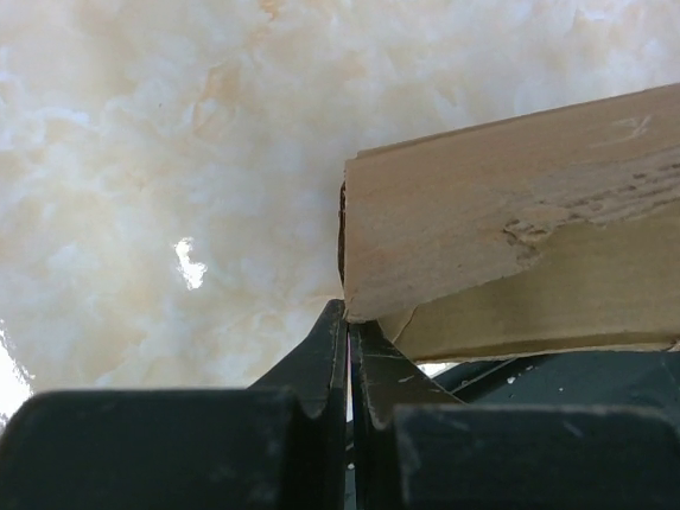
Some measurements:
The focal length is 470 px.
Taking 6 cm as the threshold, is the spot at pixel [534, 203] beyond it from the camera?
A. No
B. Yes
B. Yes
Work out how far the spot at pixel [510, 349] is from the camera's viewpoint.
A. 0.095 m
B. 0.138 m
B. 0.138 m
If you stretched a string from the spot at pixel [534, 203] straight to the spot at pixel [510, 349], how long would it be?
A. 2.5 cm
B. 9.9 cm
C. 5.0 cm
C. 5.0 cm
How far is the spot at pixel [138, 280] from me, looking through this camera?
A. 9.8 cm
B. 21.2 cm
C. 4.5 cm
B. 21.2 cm
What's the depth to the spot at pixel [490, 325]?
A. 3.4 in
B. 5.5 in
B. 5.5 in
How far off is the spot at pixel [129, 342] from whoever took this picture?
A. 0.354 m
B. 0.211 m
B. 0.211 m
